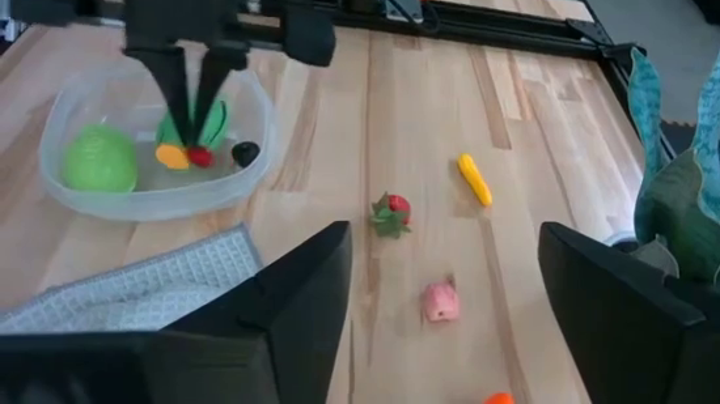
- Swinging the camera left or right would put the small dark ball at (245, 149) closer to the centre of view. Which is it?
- left
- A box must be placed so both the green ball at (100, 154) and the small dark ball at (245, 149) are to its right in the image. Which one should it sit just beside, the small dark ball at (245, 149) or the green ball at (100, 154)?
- the green ball
